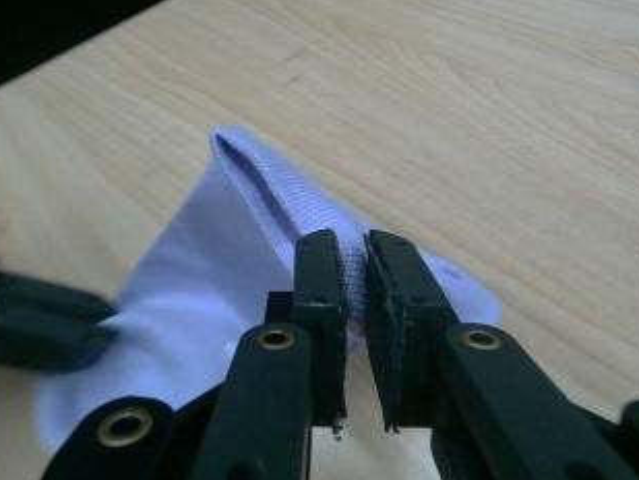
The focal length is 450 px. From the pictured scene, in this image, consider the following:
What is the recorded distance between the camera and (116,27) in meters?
0.335

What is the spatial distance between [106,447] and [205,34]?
0.313 m

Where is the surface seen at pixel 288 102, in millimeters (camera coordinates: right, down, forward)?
(-17, -77, 251)

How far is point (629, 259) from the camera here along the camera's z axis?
0.168 metres

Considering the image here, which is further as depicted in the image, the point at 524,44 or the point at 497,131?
the point at 524,44

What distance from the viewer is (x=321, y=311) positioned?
0.237 ft

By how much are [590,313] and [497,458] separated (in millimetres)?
128

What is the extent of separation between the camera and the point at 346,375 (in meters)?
0.151

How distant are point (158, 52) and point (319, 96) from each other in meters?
0.131

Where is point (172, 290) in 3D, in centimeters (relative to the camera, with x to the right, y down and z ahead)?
(-5.0, 1.7, 15.3)

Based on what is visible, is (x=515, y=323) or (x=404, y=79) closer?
(x=515, y=323)

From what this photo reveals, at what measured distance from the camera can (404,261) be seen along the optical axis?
0.090 meters

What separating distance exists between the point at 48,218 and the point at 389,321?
20.2cm

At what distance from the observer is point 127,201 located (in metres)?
0.219

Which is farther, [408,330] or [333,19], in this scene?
[333,19]

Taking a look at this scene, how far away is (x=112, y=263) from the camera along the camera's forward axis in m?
0.196

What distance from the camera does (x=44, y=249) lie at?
8.13 inches
